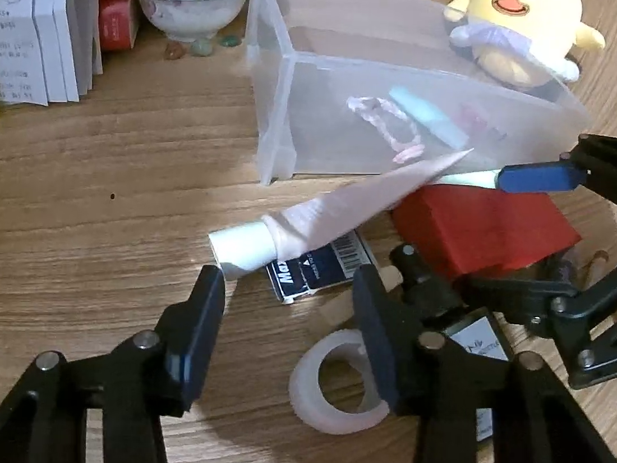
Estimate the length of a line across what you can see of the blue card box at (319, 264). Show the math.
Actual size ≈ 1.8 cm
Edge pixels: (314, 250), (328, 287)
Apparent size = √((328 − 314)² + (287 − 250)²) = 40 px
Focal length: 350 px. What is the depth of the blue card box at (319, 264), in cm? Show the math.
Depth = focal length × actual size / apparent size = 350 × 1.8 / 40 = 15.8 cm
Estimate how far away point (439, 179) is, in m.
0.185
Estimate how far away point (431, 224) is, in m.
0.159
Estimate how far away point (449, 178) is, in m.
0.189
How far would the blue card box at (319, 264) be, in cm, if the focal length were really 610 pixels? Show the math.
Depth = focal length × actual size / apparent size = 610 × 1.8 / 40 = 27.4 cm
